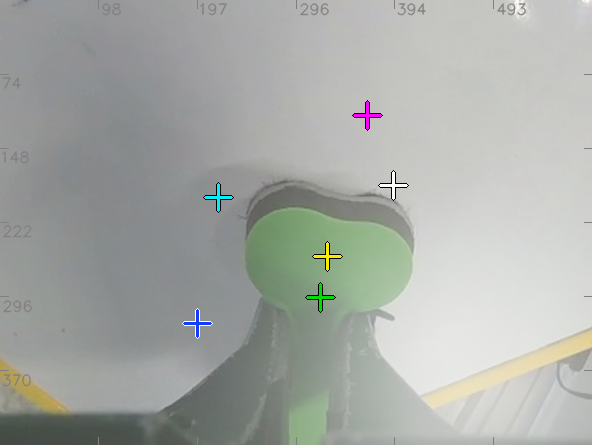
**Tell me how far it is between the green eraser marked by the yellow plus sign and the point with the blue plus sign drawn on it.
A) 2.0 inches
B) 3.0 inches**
A

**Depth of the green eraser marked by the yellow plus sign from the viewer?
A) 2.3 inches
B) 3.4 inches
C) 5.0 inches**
C

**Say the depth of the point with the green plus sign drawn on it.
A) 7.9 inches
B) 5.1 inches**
B

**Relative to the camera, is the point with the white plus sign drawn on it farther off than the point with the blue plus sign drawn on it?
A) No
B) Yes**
A

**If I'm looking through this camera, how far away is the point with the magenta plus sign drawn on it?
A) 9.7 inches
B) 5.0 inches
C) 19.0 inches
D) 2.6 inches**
B

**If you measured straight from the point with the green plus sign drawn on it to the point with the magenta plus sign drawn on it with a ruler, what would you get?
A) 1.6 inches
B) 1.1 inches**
A

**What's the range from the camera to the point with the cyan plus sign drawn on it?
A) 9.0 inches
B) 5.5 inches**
B

